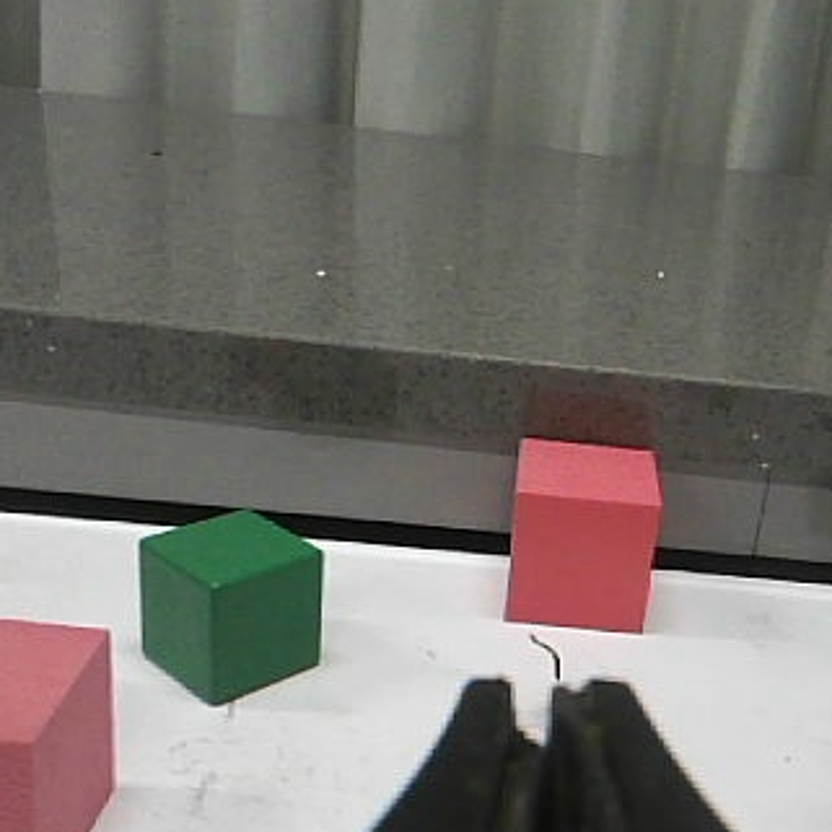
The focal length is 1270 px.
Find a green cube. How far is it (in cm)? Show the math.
Position in the image: (229, 584)
Edge pixels: (231, 514), (231, 698)
Apparent span = 698 − 514 = 184 px
Real span ≈ 7.0 cm
Depth = focal length × real span / apparent span = 1270 × 7.0 / 184 = 48.3 cm
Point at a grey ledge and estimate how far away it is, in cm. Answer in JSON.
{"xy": [3, 286], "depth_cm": 57.5}
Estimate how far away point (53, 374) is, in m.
0.562
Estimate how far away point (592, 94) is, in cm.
111.2
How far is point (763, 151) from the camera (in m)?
1.122
